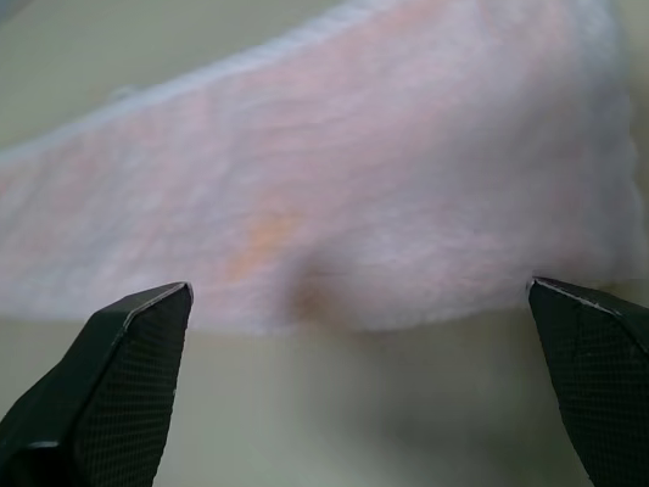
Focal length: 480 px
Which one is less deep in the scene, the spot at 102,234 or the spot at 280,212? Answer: the spot at 280,212
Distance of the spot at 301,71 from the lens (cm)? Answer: approximately 18.4cm
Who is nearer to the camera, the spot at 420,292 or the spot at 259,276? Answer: the spot at 420,292
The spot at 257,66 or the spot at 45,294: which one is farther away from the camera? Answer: the spot at 45,294
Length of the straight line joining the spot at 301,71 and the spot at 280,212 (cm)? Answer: approximately 6.1cm
